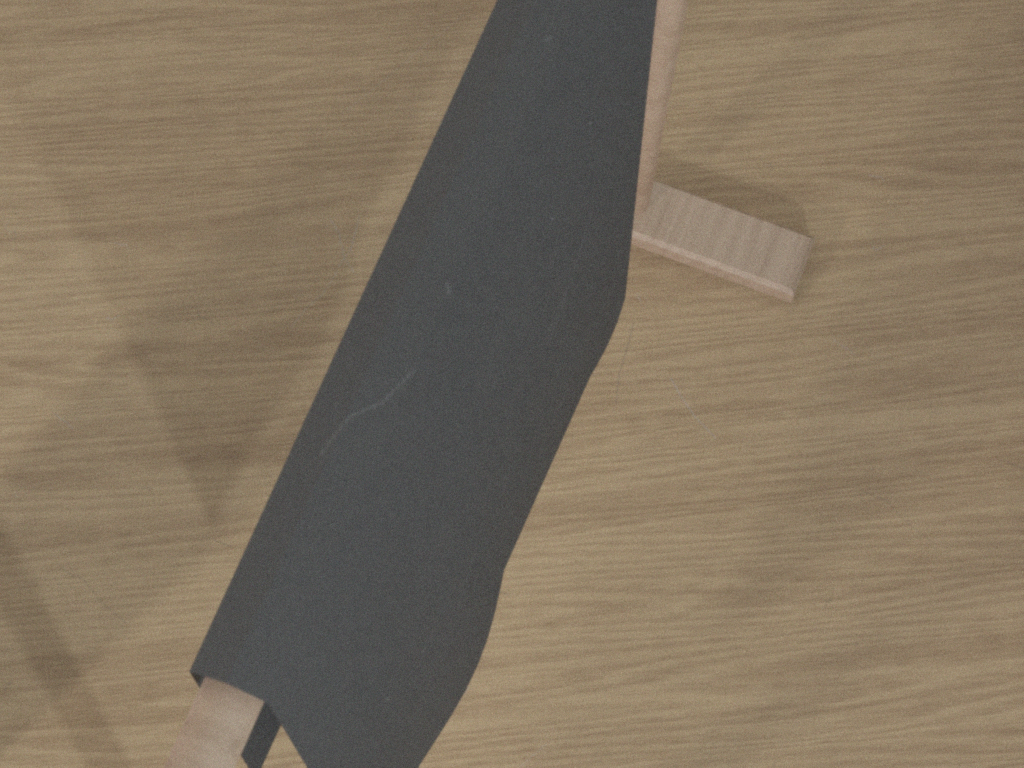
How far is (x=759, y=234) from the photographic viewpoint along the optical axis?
85.2 cm

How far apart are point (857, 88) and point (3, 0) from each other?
0.40 meters

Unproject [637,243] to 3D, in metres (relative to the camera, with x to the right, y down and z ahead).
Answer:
(0.056, -0.062, 0.857)

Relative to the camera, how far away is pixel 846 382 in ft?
2.76

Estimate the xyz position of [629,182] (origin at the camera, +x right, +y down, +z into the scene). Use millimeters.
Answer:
(39, -66, 635)

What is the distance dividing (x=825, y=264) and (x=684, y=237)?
0.214 feet

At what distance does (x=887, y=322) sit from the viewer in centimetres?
85.1

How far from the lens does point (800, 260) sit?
0.85m

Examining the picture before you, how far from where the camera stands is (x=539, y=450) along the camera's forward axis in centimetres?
67.3

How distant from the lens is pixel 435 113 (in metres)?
0.88

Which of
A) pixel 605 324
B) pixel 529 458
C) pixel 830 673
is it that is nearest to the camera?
pixel 529 458

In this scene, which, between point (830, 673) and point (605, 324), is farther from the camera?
point (830, 673)

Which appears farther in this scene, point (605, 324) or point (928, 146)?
point (928, 146)

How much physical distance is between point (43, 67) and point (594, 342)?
1.082 ft

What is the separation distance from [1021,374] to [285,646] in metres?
0.54

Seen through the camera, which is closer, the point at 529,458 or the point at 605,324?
the point at 529,458

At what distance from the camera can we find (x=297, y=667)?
394mm

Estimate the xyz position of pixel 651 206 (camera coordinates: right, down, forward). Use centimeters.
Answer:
(6.2, -7.8, 85.5)

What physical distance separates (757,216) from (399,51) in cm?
18.3

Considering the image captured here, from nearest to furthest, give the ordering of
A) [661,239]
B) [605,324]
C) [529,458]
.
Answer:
[529,458] < [605,324] < [661,239]

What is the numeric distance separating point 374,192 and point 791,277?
0.19 meters

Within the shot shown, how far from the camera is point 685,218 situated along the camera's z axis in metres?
0.85

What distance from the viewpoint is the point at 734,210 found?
855 mm
